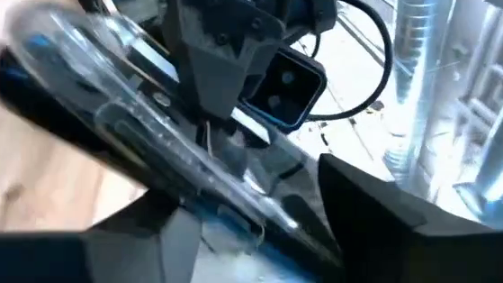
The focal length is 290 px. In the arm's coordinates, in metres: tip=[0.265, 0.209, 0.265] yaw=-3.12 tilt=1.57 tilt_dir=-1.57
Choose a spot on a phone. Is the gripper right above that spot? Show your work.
Phone: at (128, 157)
Where the gripper would land: left of the picture
Offset right in the picture ≈ -0.029 m, after correcting for the viewing angle (in raw pixels, the point is right of the landing spot)
Offset up in the picture ≈ -0.017 m
Picture right, in the arm's axes = (cos(yaw), sin(yaw)) = (cos(-3.12), sin(-3.12)) = (-1.000, -0.022)
Picture up, in the arm's axes = (-sin(yaw), cos(yaw)) = (0.022, -1.000)
Move = offset right · picture right + offset up · picture up = -0.029 · (-1.000, -0.022) + (-0.017) · (0.022, -1.000) = (0.029, 0.018) m
Goal = tip + move = (0.265, 0.209) + (0.029, 0.018) = (0.294, 0.227) m
Length of the move = √(0.029² + 0.018²) = 0.034 m
Lined up (within 0.02 m)? 0.034 ≥ 0.02, so no
